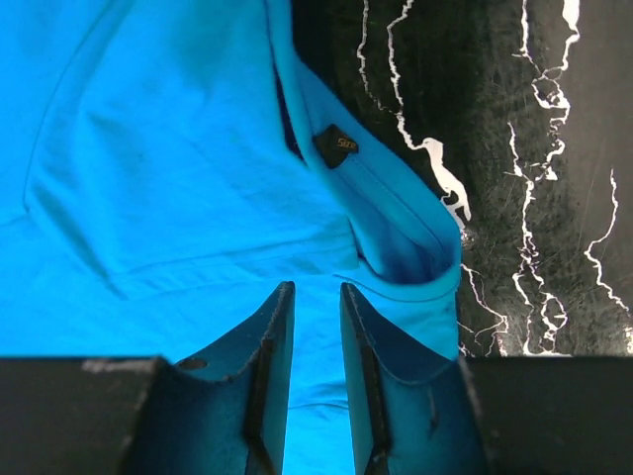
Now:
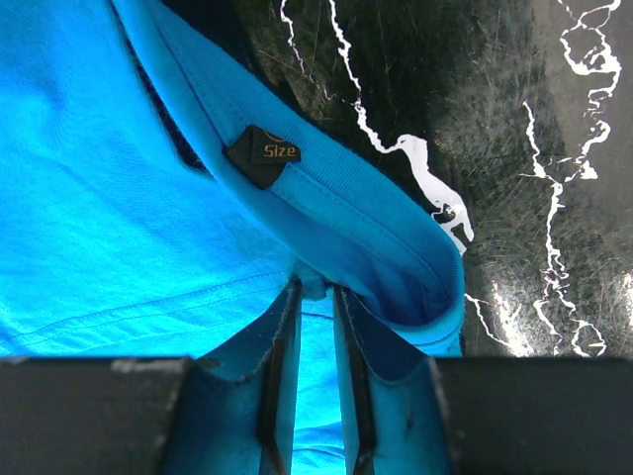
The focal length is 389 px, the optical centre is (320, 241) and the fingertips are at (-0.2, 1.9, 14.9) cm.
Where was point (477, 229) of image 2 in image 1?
[473, 211]
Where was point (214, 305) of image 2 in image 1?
[273, 260]
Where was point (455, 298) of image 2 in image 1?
[454, 266]
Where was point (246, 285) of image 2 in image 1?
[302, 246]
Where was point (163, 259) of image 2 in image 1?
[245, 219]
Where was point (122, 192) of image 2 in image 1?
[232, 164]
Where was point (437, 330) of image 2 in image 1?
[437, 289]
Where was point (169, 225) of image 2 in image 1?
[257, 192]
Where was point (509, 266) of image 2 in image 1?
[495, 243]
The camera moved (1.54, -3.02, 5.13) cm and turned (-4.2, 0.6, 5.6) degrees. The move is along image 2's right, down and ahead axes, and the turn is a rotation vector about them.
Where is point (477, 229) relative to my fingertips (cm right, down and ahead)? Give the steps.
Same point in image 1: (473, 211)
Lens distortion: small
Without the rotation = (473, 211) rotated by (4.2, -0.6, -5.6) degrees = (465, 168)
Shift in y = 168 − 229 = -61 px
Pixels from centre = 168 − 241 = -73 px
Depth = (focal length × move down − pixels from centre × move ahead) / shift = (389 × (-3.02) − (-73) × 5.13) / (-61) = (-1174.78 − (-374.49)) / (-61) = -800.29 / (-61) = 13.1 cm
Right of the camera = (x − centre x) × depth / focal length = (477 − 320) × 13.1 / 389 = 5.3 cm
Down from the camera = (y − centre y) × depth / focal length = (229 − 241) × 13.1 / 389 = -0.4 cm
From the fingertips = (right, down, depth) − fingertips = (5.3, -0.4, 13.1) − (-0.2, 1.9, 14.9) = (5.5, -2.3, -1.8) cm
Would closing now pinch that exact spot? no
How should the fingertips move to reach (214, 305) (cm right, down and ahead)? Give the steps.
Same point in image 1: (273, 260)
Lens distortion: small
Without the rotation = (273, 260) rotated by (4.2, -0.6, -5.6) degrees = (270, 236)
Shift in y = 236 − 305 = -69 px
Pixels from centre = 236 − 241 = -5 px
Depth = (focal length × move down − pixels from centre × move ahead) / shift = (389 × (-3.02) − (-5) × 5.13) / (-69) = (-1174.78 − (-25.65)) / (-69) = -1149.13 / (-69) = 16.7 cm
Right of the camera = (x − centre x) × depth / focal length = (214 − 320) × 16.7 / 389 = -4.6 cm
Down from the camera = (y − centre y) × depth / focal length = (305 − 241) × 16.7 / 389 = 2.7 cm
From the fingertips = (right, down, depth) − fingertips = (-4.6, 2.7, 16.7) − (-0.2, 1.9, 14.9) = (-4.4, 0.8, 1.8) cm
Would closing now pinch that exact spot? maybe
